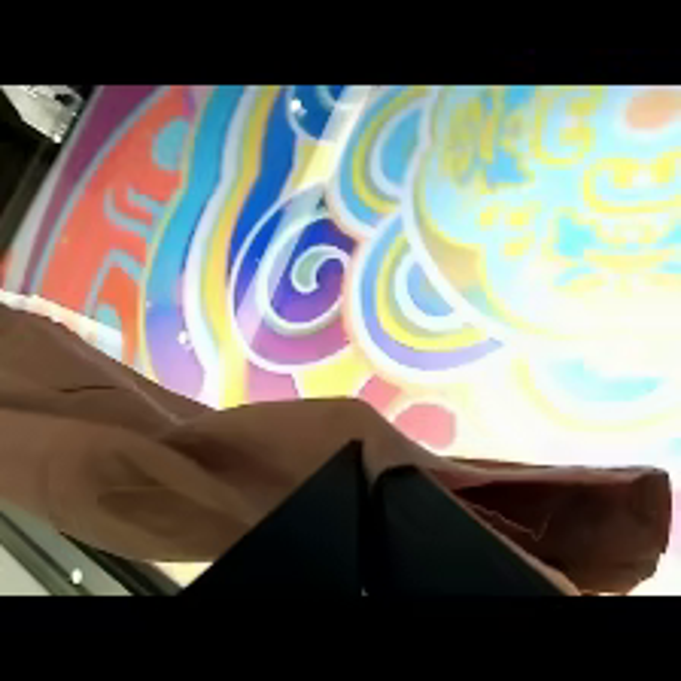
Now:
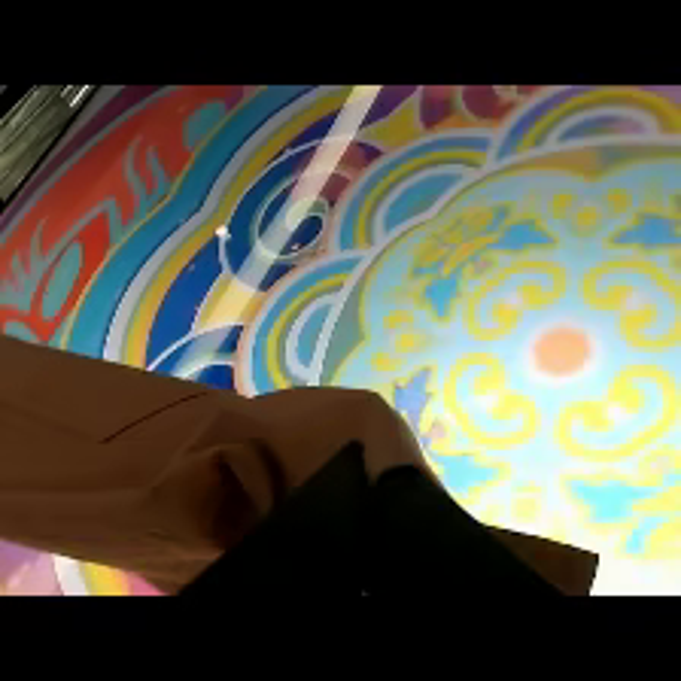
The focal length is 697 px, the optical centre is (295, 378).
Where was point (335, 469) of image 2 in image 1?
on the gripper
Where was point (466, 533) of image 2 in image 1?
on the gripper
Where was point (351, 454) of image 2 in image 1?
on the gripper
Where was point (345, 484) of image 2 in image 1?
on the gripper
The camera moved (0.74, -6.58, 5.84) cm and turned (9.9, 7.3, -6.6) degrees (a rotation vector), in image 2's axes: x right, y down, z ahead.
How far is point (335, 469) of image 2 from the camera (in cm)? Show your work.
In image 1: it moves with the camera, so can't triangulate
Depth by eye ≈ 14.6 cm
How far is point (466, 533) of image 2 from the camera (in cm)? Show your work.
In image 1: it moves with the camera, so can't triangulate
Depth by eye ≈ 11.7 cm
